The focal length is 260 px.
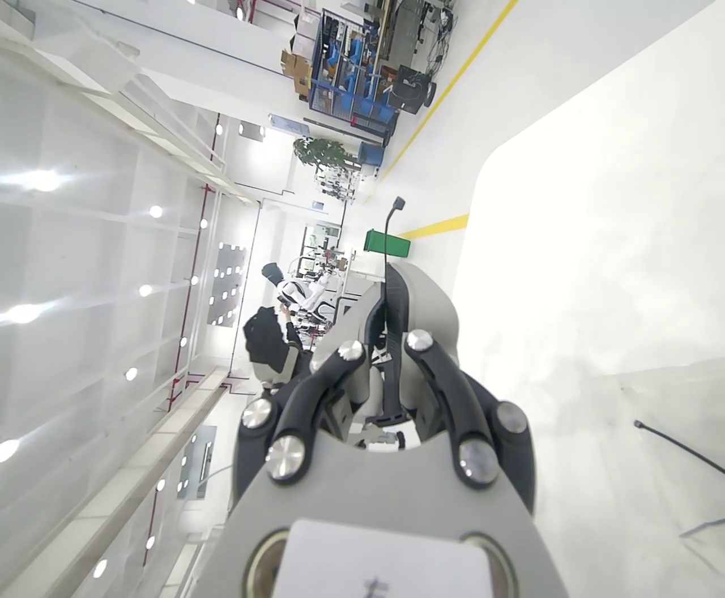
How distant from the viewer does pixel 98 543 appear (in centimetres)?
348.7

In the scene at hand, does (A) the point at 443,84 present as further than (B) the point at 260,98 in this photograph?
No

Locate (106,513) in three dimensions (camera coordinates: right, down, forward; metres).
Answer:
(-4.218, 3.549, 3.775)

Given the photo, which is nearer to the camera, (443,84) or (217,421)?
(443,84)

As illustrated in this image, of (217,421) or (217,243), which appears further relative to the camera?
(217,243)

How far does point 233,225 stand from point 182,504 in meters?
6.181

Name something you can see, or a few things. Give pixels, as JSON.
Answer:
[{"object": "thin black zip tie", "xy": [398, 204]}]

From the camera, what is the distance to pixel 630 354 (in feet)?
0.634

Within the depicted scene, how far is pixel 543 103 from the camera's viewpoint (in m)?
1.281

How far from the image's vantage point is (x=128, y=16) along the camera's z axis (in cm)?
377.4

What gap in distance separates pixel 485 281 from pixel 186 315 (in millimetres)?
7564

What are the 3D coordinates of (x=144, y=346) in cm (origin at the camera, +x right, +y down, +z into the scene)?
(-472.6, 130.9, 496.4)

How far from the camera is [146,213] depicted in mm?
4798

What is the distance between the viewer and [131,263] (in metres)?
4.571

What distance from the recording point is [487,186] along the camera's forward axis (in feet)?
1.429

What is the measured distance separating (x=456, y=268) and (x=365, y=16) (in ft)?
11.589

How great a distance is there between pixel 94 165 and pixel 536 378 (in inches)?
241.22

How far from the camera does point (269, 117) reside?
4670mm
